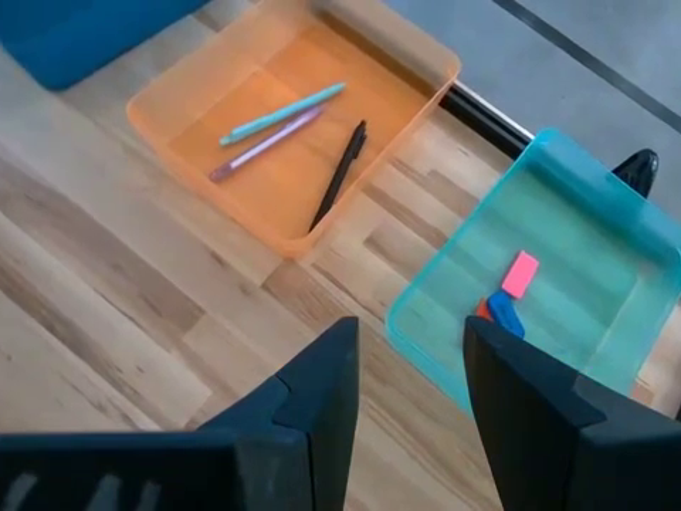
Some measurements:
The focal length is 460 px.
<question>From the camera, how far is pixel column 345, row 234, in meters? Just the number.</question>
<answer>0.437</answer>
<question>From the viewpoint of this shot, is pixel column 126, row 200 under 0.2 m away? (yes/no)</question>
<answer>no</answer>
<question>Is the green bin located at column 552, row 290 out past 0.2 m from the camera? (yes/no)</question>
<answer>yes</answer>
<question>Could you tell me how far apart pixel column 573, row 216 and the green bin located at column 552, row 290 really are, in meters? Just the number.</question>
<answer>0.089</answer>
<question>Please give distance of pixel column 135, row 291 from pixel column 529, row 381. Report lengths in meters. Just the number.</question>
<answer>0.386</answer>
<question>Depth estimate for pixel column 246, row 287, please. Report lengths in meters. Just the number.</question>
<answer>0.410</answer>
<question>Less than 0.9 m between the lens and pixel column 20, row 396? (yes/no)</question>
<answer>yes</answer>
